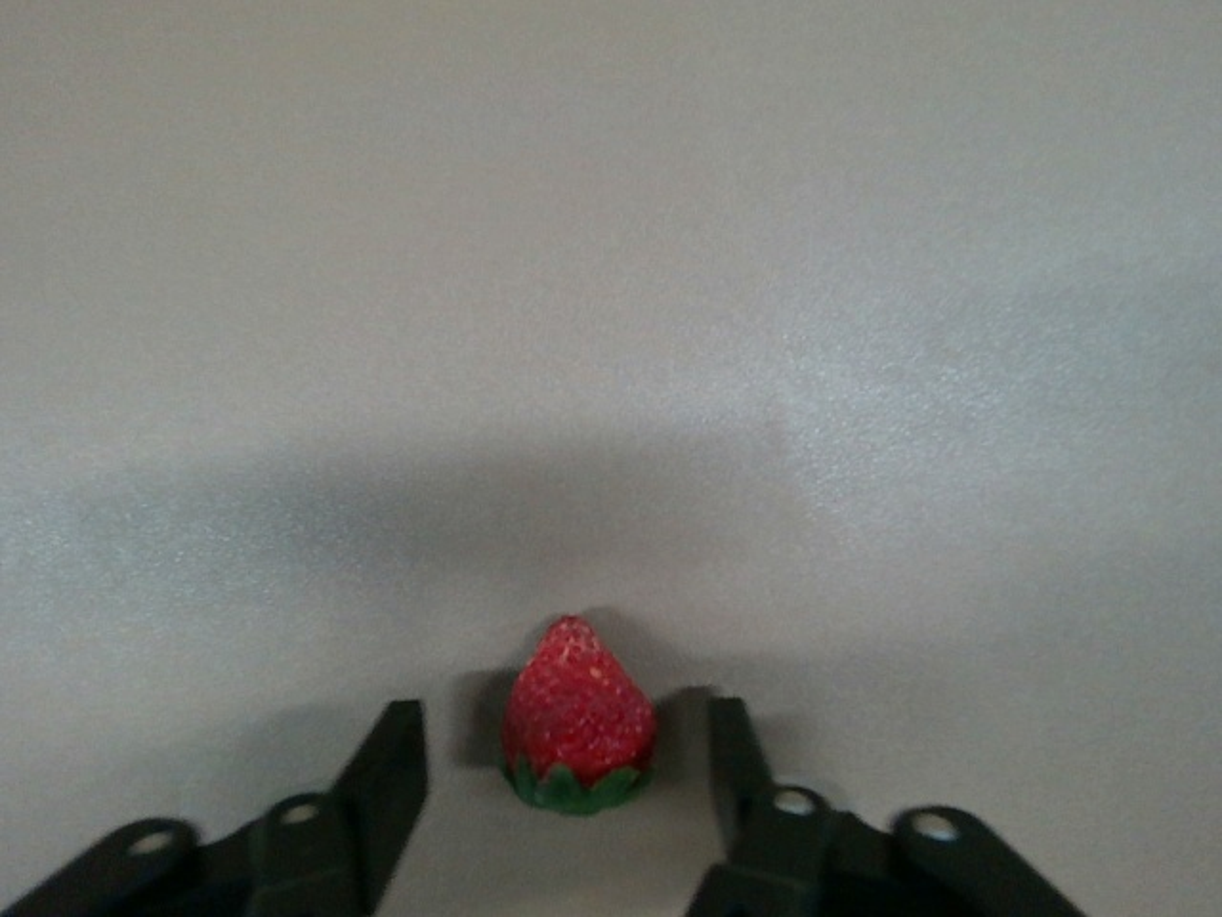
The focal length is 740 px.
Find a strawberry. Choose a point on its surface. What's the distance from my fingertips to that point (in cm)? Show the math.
Where the fingertips would meet: pixel (567, 730), depth ≈ 16.4 cm
Strawberry: pixel (579, 721), depth ≈ 14.4 cm
Forward = object depth - fingertip depth = 14.4 - 16.4 = -2.0 cm
Right of the fingertips ≈ 0.4 cm
Down from the fingertips ≈ -0.9 cm
Straight-line distance = √(forward² + right² + down²) = √((-2.0)² + 0.4² + (-0.9)²) = 2.2 cm
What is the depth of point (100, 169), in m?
0.171
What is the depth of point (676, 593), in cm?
16.4
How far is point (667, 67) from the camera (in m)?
0.165
